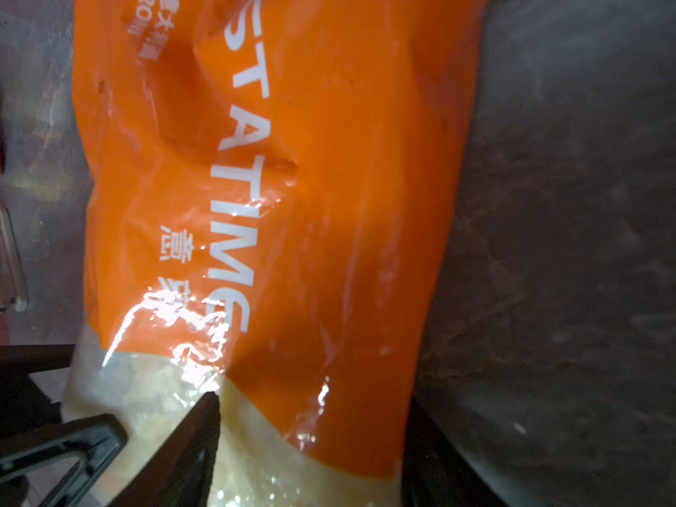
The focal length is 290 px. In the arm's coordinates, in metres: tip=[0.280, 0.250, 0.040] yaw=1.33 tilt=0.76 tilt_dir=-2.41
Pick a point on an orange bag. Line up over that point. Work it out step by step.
Orange bag: pixel (273, 121)
Going straight down, the gripper lands at: (337, 375)
Gap right in the picture: about -0.001 m
Gap up in the picture: about 0.085 m
Picture right, in the arm's axes = (cos(yaw), sin(yaw)) = (cos(1.33), sin(1.33)) = (0.238, 0.971)
Picture up, in the arm's axes = (-sin(yaw), cos(yaw)) = (-0.971, 0.238)
Move = gap right * picture right + gap up * picture up = -0.001 * (0.238, 0.971) + 0.085 * (-0.971, 0.238) = (-0.083, 0.019) m
New position = tip + move = (0.280, 0.250) + (-0.083, 0.019) = (0.197, 0.269) m
Distance to move = sqrt((-0.083)^2 + 0.019^2) = 0.085 m
Lined up to begin with (within 0.02 m)? 0.085 >= 0.02, so no
